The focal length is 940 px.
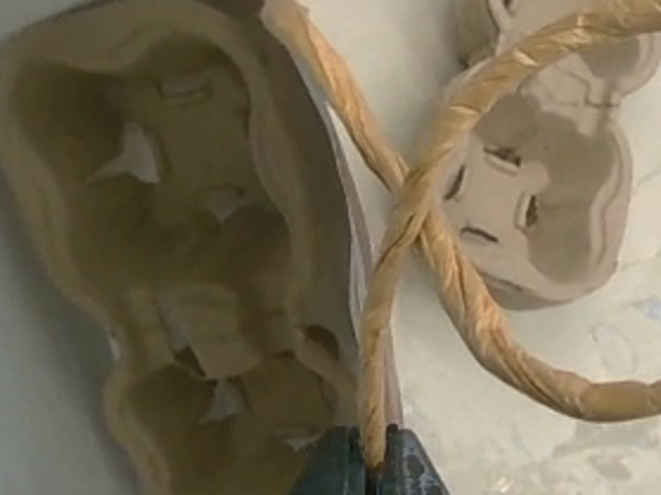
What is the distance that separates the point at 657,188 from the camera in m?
0.550

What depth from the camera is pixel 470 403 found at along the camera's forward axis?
482 millimetres

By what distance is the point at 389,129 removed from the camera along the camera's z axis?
494 millimetres

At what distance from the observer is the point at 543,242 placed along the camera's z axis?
0.462 m

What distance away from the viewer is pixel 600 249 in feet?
1.445

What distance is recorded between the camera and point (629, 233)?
53.7 cm

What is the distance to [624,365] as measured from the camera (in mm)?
519

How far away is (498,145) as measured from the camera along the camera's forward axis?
473mm

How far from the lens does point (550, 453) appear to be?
49.3 cm
